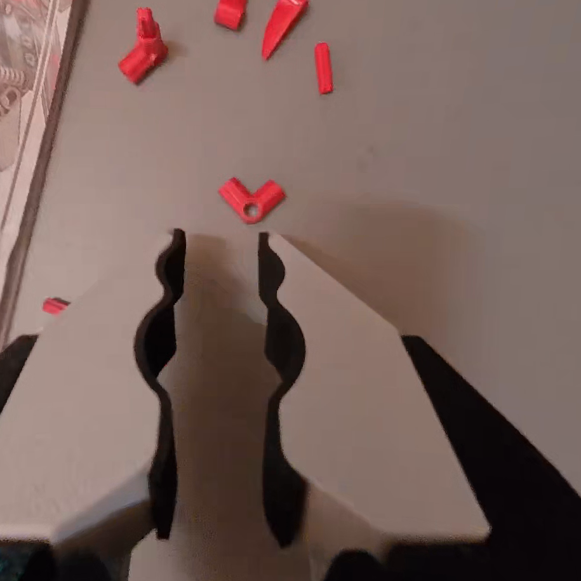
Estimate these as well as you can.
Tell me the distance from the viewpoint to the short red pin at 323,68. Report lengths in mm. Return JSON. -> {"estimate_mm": 169}
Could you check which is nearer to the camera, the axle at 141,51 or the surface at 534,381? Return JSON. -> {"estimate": "axle at 141,51"}
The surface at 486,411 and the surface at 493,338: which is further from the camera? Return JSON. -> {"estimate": "surface at 493,338"}
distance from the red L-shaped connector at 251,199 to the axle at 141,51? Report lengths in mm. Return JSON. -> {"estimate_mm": 58}
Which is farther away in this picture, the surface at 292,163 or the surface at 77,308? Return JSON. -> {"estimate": "surface at 292,163"}
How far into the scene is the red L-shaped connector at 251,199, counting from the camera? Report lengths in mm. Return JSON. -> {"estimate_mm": 166}
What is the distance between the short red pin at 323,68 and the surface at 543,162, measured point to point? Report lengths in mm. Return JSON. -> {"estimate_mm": 83}
